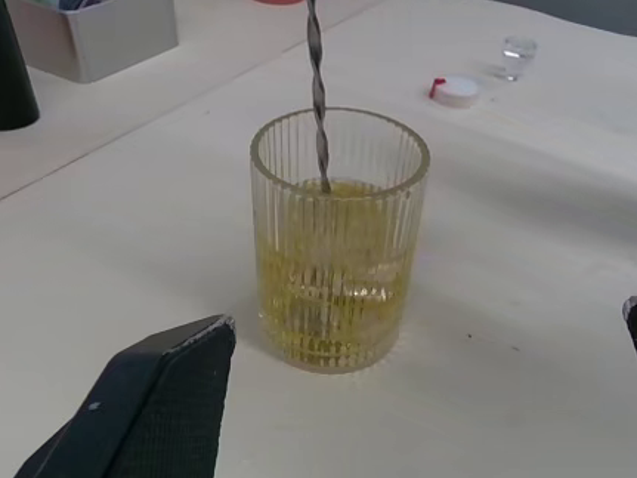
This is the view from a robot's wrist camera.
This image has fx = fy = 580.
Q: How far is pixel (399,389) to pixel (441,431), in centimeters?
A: 2.6 cm.
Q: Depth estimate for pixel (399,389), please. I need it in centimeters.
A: 25.2 cm.
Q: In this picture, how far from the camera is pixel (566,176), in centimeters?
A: 38.7 cm.
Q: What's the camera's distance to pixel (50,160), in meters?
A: 0.388 m.
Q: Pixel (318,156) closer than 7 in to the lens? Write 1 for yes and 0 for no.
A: 0
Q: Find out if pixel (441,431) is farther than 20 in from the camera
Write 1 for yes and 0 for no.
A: 0
